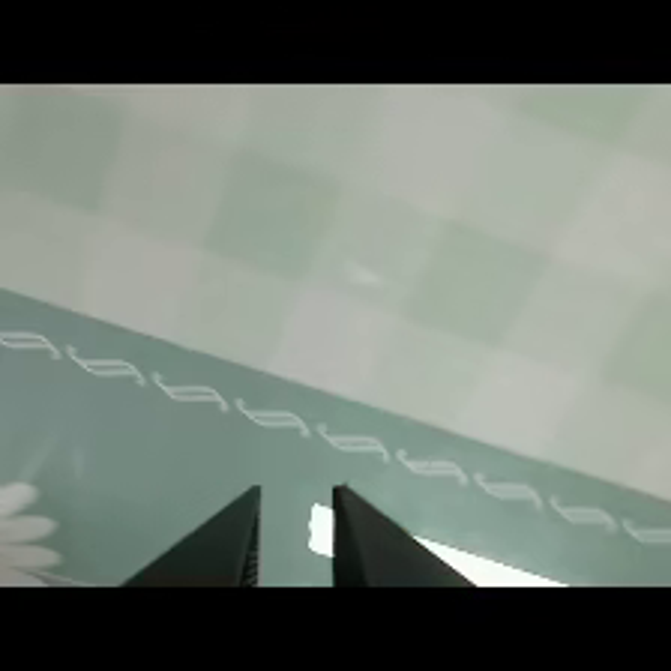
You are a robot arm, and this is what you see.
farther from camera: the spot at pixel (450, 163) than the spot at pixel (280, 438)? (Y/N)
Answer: N
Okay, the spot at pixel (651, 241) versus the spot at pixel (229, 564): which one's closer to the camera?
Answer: the spot at pixel (229, 564)
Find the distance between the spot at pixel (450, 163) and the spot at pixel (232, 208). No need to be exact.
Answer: 0.08 m
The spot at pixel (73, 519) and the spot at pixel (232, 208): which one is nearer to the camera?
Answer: the spot at pixel (232, 208)
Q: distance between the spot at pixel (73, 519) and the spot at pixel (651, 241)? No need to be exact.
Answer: 0.26 m
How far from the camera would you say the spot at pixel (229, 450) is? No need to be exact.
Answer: 0.29 m
